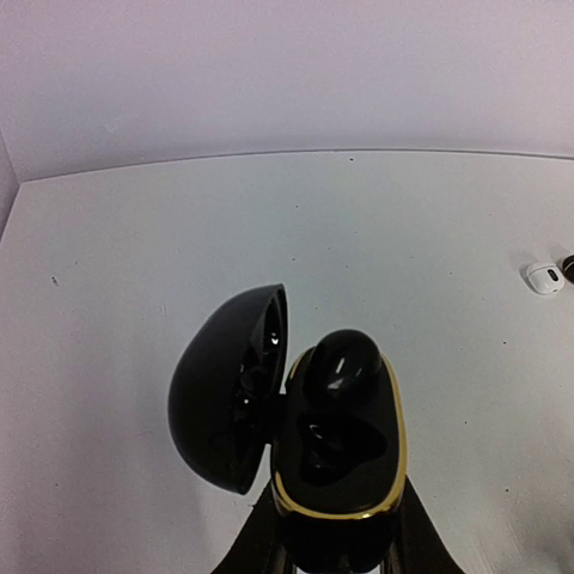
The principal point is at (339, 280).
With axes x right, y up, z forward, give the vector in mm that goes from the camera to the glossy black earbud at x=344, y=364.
(1, -17, 83)
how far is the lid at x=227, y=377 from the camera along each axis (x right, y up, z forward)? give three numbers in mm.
(-21, -18, 73)
